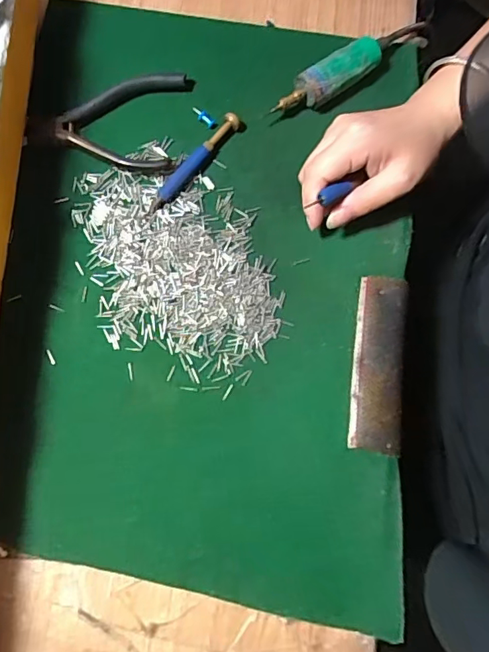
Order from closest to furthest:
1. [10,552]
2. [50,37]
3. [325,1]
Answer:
[10,552] → [50,37] → [325,1]

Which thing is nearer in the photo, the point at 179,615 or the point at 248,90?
the point at 179,615

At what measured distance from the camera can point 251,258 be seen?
14.87 inches

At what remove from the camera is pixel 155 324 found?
362 millimetres

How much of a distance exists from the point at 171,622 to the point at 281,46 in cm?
42.6

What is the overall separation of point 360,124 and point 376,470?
0.738ft

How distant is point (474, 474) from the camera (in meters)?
0.462

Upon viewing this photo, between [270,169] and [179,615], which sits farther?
[270,169]

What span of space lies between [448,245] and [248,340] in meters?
0.253

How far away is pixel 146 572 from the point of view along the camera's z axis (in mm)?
343

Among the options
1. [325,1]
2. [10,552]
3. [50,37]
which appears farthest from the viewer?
[325,1]

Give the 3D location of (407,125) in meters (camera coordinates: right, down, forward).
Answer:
(0.104, -0.134, 0.346)

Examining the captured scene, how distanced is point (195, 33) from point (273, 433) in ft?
1.061

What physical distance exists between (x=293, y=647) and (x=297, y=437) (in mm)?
122

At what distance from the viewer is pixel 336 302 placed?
1.257 ft

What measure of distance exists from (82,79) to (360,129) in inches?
8.97

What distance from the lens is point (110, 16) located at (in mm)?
394

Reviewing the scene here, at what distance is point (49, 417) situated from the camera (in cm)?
34.5

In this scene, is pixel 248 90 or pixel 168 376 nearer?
pixel 168 376

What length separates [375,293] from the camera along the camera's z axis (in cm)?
38.3

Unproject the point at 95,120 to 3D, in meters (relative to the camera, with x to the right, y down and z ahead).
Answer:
(-0.119, -0.164, 0.378)

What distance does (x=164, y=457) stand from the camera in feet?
1.161

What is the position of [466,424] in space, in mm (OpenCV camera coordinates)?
(174, 75, 468)
